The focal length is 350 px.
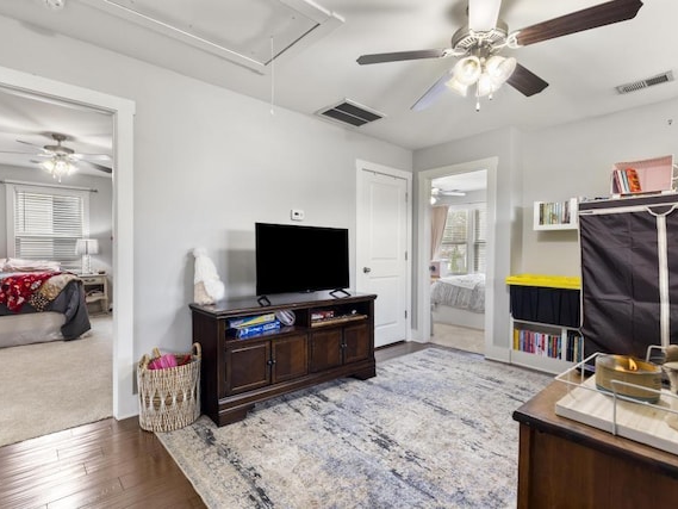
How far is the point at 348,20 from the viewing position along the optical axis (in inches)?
79.4

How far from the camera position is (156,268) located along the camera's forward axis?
2.53 meters

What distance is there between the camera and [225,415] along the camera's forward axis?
7.55 feet

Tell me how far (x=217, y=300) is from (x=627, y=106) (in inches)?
154

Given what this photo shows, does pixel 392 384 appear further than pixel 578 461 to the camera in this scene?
Yes

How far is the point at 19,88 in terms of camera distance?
2024 millimetres

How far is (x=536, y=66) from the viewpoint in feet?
8.24

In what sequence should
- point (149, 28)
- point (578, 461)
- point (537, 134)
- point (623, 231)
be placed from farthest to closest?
1. point (537, 134)
2. point (149, 28)
3. point (623, 231)
4. point (578, 461)

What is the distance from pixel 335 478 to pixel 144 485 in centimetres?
95

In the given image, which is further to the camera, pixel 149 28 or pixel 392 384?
pixel 392 384

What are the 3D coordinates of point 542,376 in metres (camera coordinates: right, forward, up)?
(1.91, 3.29, -1.14)

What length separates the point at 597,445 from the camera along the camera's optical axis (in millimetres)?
671

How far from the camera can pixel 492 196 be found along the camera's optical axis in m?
3.83

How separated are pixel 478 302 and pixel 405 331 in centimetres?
134

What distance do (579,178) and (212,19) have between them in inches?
138

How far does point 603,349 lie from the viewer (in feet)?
3.92

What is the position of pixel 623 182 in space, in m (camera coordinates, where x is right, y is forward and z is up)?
(2.34, 2.88, 0.59)

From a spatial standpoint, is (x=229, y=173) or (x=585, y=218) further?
(x=229, y=173)

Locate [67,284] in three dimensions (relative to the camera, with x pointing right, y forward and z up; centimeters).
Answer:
(-342, 437, -37)

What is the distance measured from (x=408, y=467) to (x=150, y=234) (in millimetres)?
2241

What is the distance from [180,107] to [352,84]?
133 centimetres

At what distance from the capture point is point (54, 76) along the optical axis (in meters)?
2.13

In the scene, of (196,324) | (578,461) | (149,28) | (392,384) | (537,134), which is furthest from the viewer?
(537,134)
